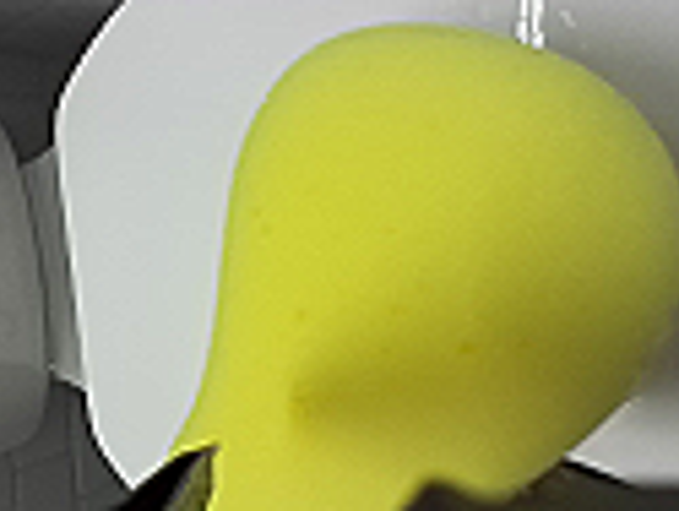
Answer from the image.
Given the spot at (8, 62) and the white lid at (154, 203), return the one closer to the camera.
Answer:
the white lid at (154, 203)
how about the spot at (78, 236), is it farther than 60 cm from the camera
True or false?
Answer:
false
How far away does the spot at (40, 236) sit from the point where this was shot?
Answer:
~43.2 cm
Measure how far the spot at (8, 165) and the white lid at (154, 203) are from each other.
Answer:
~26.1 cm
Say the depth of the spot at (62, 339).
Answer:
~44.2 cm
